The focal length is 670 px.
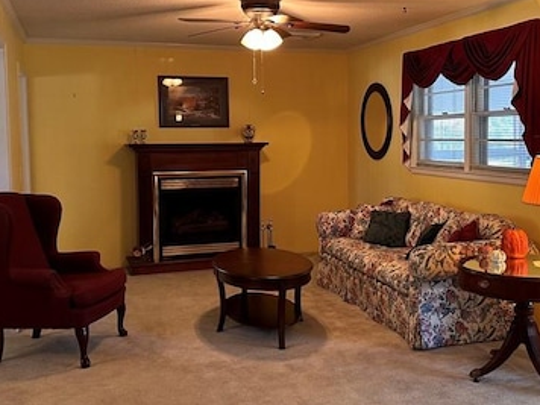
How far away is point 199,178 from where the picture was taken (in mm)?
7046

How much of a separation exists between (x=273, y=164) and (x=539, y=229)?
371 centimetres

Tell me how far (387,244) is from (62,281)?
2.55 meters

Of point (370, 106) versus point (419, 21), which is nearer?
point (419, 21)

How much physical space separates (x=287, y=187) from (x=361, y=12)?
2805 mm

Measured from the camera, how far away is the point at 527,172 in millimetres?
4637

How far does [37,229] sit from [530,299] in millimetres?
3284

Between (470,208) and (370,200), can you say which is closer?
(470,208)

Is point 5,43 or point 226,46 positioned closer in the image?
point 5,43

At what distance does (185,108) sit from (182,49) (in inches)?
24.6

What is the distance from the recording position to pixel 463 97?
548 cm

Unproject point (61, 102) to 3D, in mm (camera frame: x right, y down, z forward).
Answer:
(-2093, -1017, 6965)

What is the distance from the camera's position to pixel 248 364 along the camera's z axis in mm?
4114

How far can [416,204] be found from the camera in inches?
228

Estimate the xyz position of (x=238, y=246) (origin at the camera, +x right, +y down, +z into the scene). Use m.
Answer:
(-0.32, 0.47, 7.28)

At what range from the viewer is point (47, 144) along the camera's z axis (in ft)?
22.9

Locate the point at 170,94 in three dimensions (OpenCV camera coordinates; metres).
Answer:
(-1.05, -1.15, 7.21)

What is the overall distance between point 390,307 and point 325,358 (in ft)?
2.43

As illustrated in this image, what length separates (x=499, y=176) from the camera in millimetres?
4858

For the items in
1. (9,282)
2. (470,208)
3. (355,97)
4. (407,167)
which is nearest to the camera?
(9,282)

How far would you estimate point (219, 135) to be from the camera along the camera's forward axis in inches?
290

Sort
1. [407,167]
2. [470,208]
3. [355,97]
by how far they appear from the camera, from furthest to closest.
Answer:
[355,97] > [407,167] > [470,208]

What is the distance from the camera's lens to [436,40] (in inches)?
223
